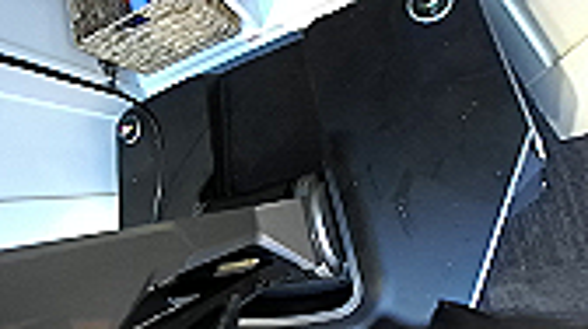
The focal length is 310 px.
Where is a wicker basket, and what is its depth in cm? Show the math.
Pixel: (141, 40)
Edges: (75, 36), (229, 36)
Apparent size = 229 − 75 = 154 px
True size ≈ 33.5 cm
Depth = focal length × true size / apparent size = 310 × 33.5 / 154 = 67.4 cm
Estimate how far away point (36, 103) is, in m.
0.58
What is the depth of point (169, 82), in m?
0.80
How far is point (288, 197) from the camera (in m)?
0.35
